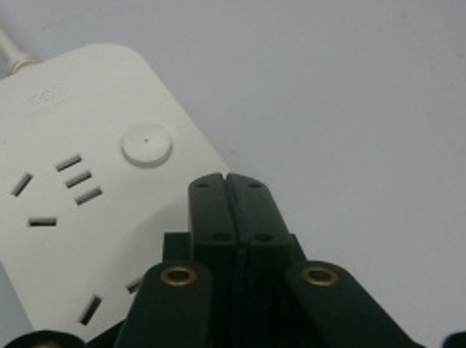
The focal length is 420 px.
the round button at column 147, row 145 aperture needed (centimeters): 1.4
